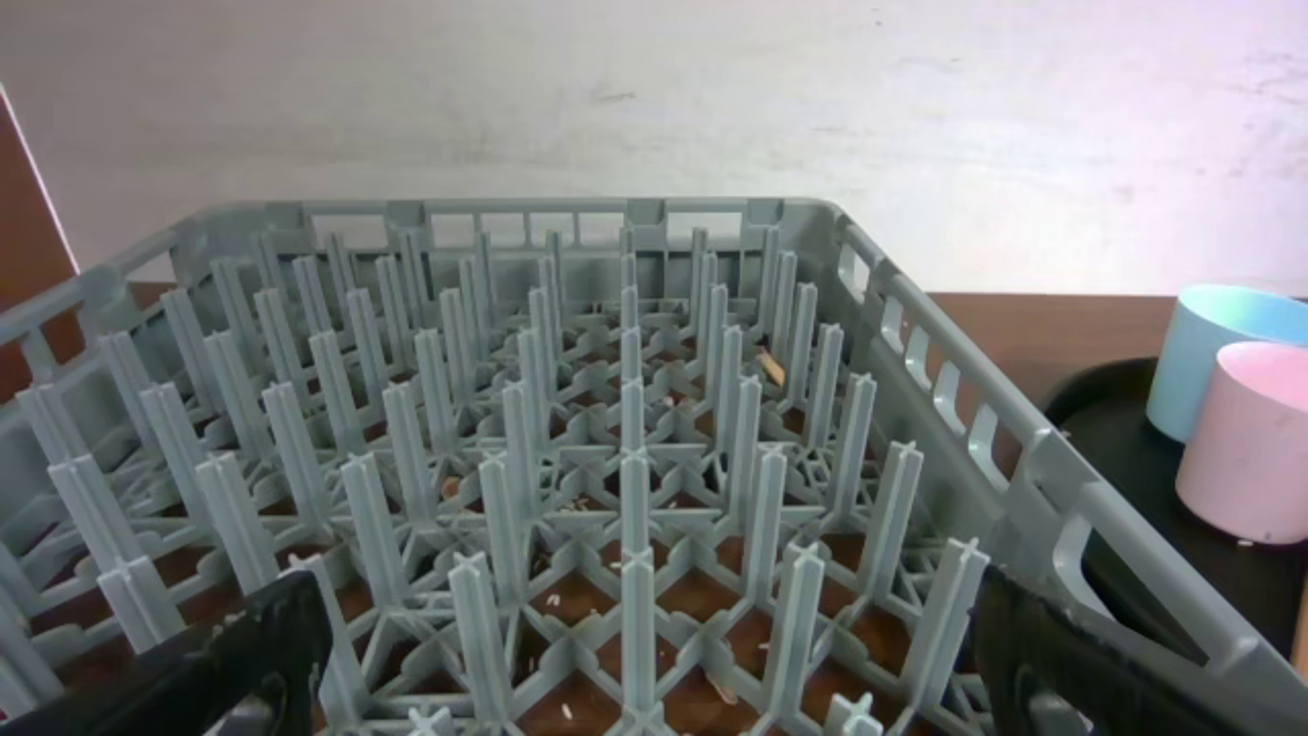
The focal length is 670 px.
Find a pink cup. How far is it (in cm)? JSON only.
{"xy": [1241, 479], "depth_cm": 33.3}
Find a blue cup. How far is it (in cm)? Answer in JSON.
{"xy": [1264, 309], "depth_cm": 40.0}
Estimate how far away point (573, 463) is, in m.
0.368
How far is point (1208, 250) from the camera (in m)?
0.608
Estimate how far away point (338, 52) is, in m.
0.540
